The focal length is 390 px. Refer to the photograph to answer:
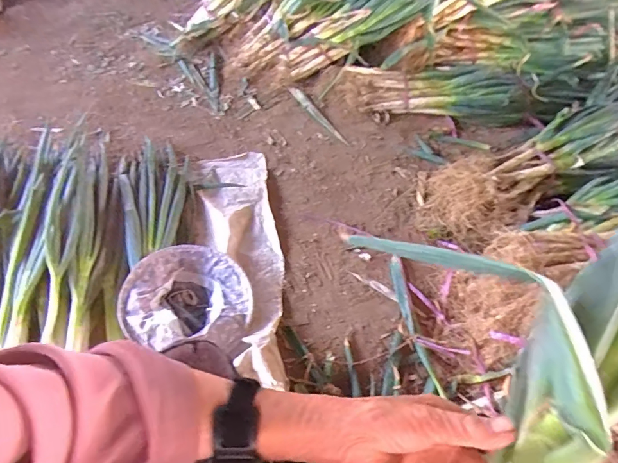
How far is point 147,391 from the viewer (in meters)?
0.293

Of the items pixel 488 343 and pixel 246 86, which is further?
pixel 246 86

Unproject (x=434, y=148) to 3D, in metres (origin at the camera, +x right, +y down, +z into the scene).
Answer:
(0.398, -0.267, 1.281)

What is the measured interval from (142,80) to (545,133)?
136.1cm

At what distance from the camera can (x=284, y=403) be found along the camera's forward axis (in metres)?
0.317

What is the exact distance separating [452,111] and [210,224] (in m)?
0.904

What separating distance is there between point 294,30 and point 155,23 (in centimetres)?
67.2

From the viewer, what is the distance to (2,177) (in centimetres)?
100.0

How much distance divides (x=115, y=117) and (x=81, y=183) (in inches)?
20.42

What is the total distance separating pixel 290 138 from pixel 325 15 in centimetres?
46.5

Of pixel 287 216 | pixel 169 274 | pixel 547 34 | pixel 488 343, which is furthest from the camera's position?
pixel 547 34

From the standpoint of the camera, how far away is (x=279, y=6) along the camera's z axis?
1.356 metres

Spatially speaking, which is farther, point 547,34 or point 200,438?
point 547,34

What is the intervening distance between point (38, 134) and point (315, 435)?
1.346 meters

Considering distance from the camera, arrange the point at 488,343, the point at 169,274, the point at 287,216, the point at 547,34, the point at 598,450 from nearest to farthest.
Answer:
the point at 598,450
the point at 488,343
the point at 169,274
the point at 287,216
the point at 547,34

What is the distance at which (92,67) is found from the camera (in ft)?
4.745

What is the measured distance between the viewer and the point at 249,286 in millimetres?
891

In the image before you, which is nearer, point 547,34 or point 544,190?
point 544,190

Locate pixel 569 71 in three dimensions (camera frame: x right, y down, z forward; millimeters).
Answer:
(831, -514, 1314)

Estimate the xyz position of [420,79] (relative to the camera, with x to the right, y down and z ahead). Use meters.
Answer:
(0.377, -0.522, 1.364)

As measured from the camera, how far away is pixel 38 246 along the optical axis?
0.860m

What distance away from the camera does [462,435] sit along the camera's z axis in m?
0.287

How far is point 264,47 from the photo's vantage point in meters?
1.403
